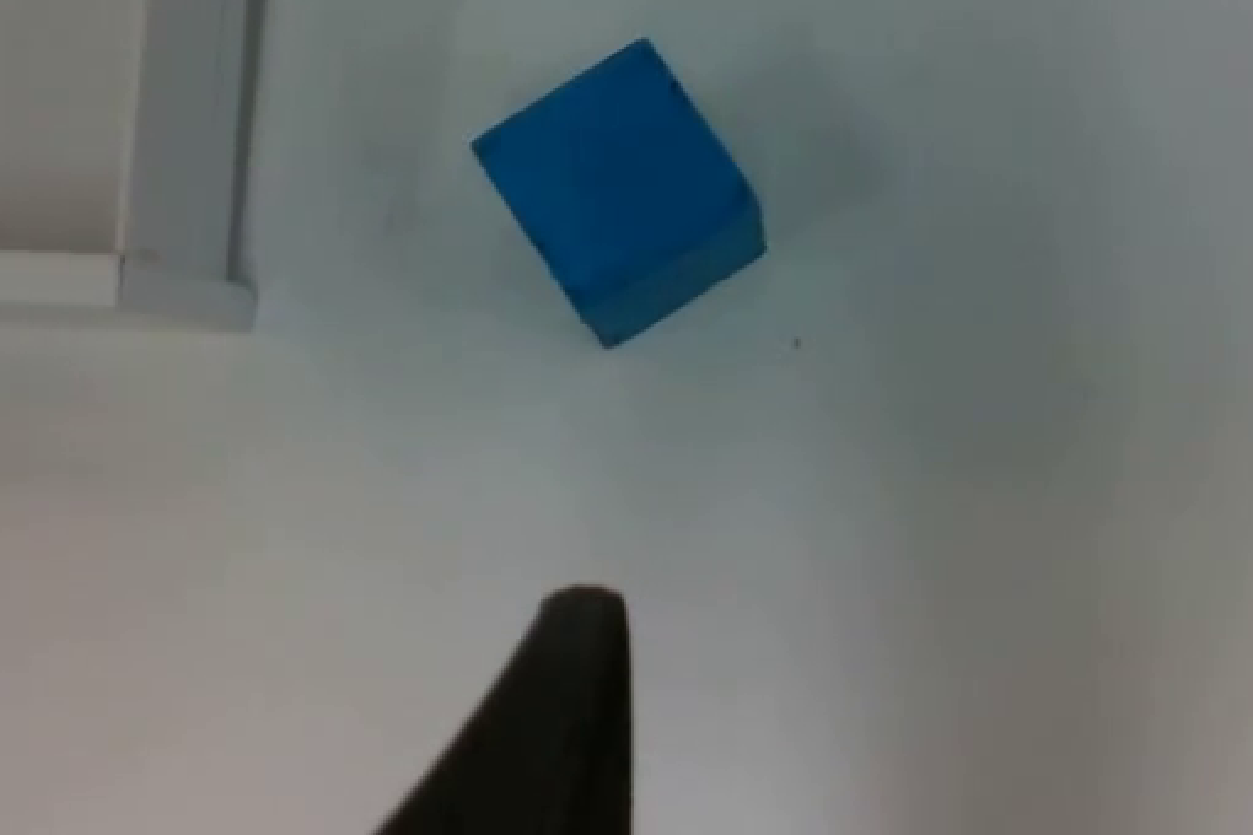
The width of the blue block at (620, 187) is 0.049 metres.
